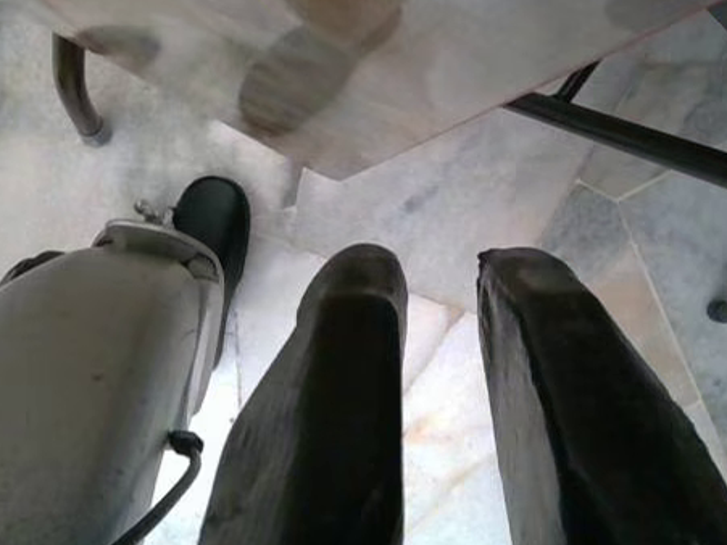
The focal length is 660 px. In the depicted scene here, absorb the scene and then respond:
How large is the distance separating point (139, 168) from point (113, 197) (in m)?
0.04

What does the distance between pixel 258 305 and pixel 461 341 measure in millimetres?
210

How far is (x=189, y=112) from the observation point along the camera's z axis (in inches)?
24.12

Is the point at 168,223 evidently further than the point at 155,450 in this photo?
Yes

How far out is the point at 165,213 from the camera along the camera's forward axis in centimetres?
62.7

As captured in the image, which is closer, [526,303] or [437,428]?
[526,303]

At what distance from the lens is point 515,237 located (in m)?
0.66

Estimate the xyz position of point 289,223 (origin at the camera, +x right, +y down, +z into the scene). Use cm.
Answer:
(-7.1, -5.0, 64.1)

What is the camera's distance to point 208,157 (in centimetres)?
62.2

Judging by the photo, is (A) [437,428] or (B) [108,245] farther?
(A) [437,428]

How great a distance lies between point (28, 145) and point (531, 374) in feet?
2.10

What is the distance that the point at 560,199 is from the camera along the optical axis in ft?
2.15

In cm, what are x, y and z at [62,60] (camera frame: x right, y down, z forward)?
(-22.4, -15.9, 49.0)

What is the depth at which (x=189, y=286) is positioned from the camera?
10.92 inches

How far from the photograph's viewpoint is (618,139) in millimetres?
395

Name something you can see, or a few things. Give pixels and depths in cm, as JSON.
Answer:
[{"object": "pale marble floor", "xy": [429, 473], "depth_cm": 70.2}]

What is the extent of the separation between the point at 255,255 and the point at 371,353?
0.59 meters

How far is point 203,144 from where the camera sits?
2.032ft
